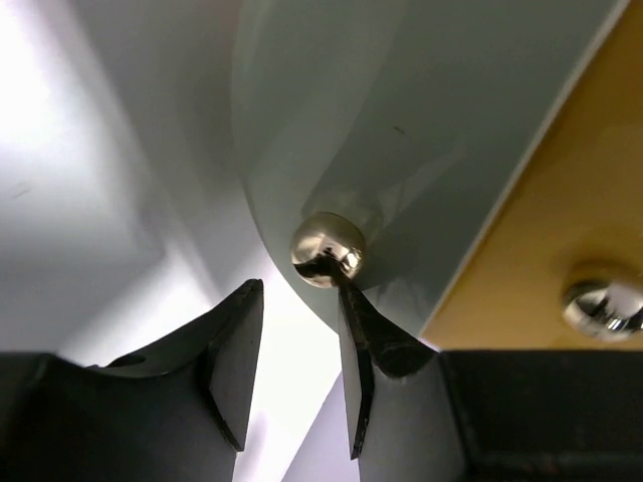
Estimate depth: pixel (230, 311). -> 10.7 centimeters
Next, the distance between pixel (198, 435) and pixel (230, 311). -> 3.9 centimeters
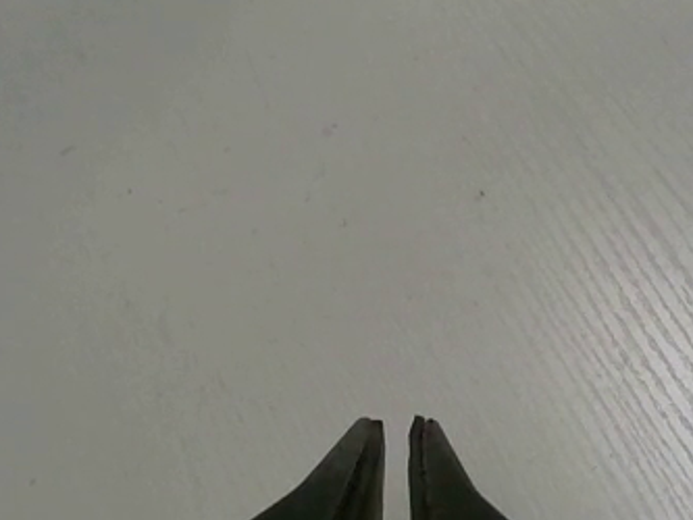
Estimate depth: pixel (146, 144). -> 36.4 centimeters
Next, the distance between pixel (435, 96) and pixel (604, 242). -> 9.0 centimeters
